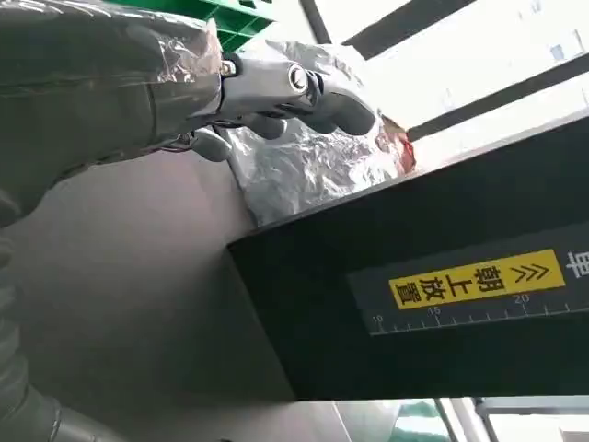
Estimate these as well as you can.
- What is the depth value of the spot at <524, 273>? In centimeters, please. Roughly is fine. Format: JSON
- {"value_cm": 21}
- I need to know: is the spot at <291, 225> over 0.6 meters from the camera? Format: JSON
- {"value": false}
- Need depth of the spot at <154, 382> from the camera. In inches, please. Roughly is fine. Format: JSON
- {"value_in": 9}
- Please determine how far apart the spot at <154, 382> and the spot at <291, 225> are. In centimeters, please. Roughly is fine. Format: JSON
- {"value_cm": 13}
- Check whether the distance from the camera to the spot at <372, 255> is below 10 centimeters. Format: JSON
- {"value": false}
